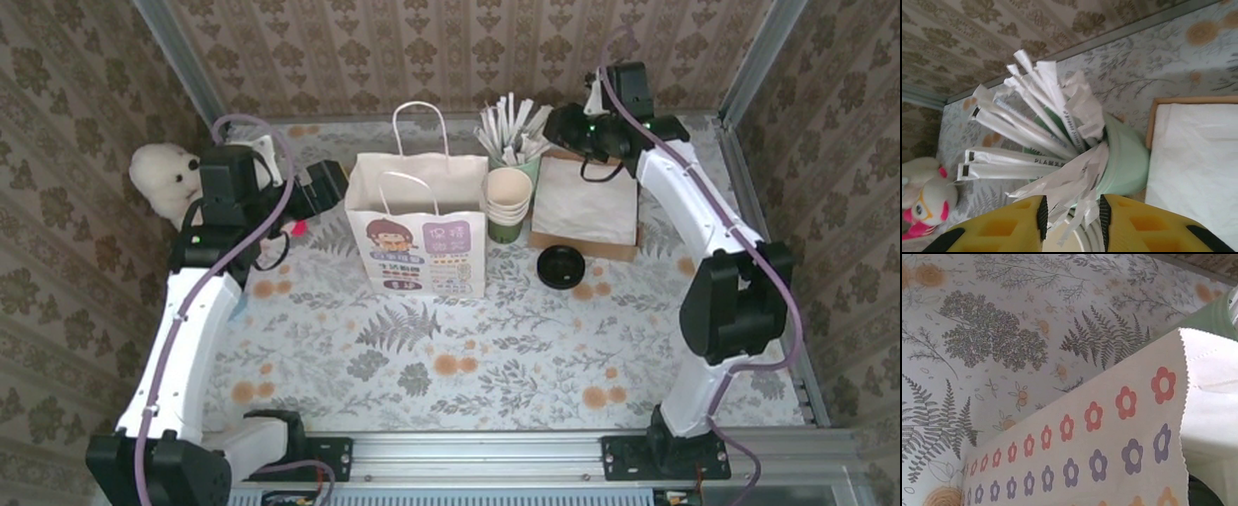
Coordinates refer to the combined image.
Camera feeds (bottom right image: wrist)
distance from fingertips to the bag near <1073, 489> in cm? Return JSON. -> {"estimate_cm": 10}
